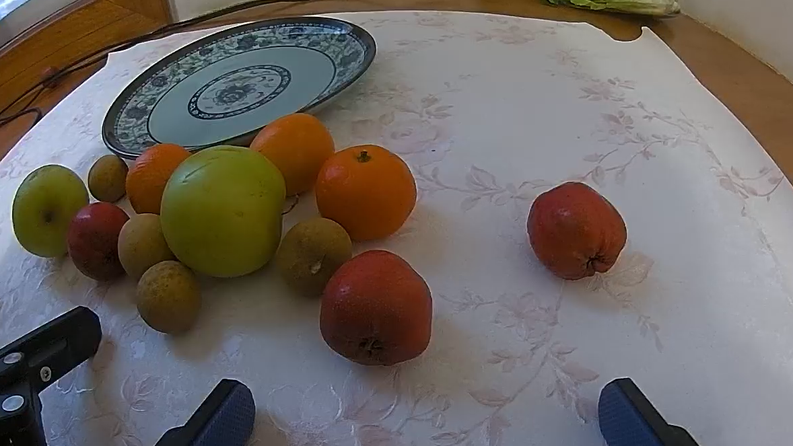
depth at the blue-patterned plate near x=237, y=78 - 23.5 centimetres
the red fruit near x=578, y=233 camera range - 12.6 centimetres
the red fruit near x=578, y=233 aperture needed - 3.4 centimetres
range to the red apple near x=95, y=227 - 12.2 centimetres
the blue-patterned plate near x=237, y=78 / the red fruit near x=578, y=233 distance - 23.6 centimetres
